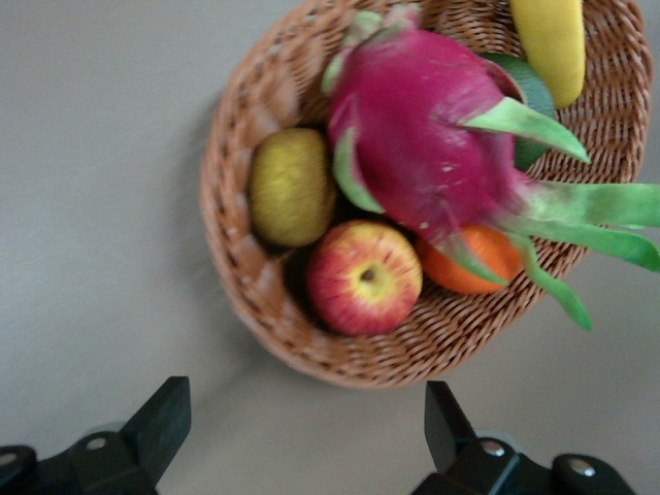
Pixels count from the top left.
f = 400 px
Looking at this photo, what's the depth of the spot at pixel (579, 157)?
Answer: 18.0 cm
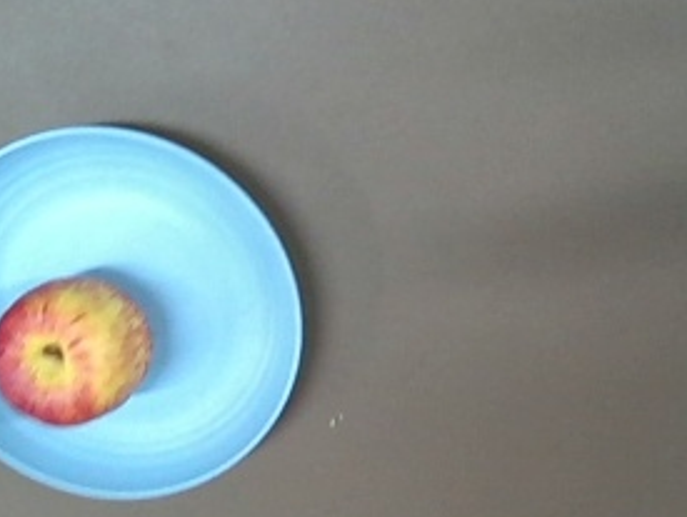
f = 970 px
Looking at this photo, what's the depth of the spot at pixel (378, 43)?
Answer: 48.4 cm
